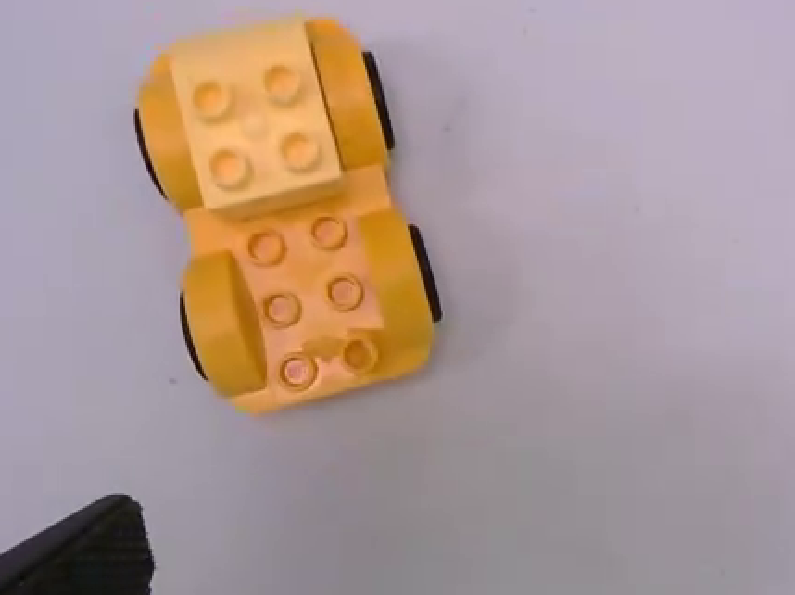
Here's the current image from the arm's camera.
Q1. Please report the left/right offset of the pale yellow block from the gripper. Answer in millimetres. Reply in plain English.
A1. I'd say 53 millimeters left.

Q2. Check whether the car sits less than 50 millimeters away from the jaw tips. Reply YES or NO.
A2. NO

Q3. Need depth of the pale yellow block from the camera. Answer in millimetres. Reply in plain English.
A3. 165 millimeters.

